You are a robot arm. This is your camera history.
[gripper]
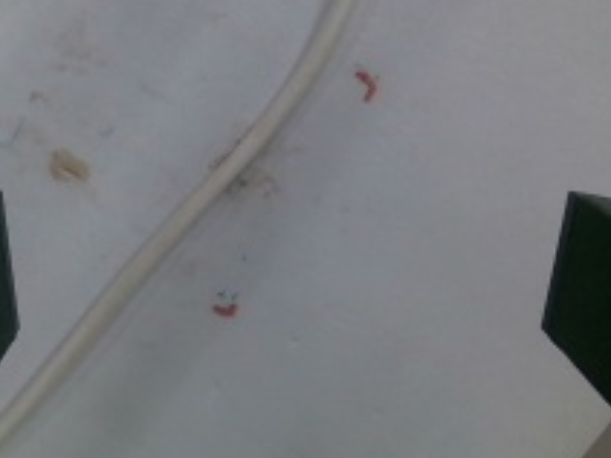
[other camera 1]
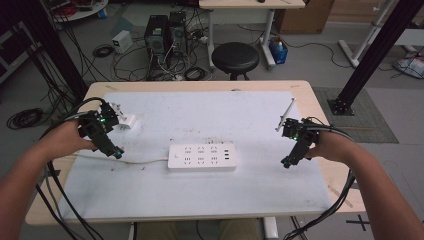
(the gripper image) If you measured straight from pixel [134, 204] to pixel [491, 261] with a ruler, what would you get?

13.2cm

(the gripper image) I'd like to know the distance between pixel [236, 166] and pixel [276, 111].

2.4cm

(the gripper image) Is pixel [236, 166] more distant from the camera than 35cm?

No

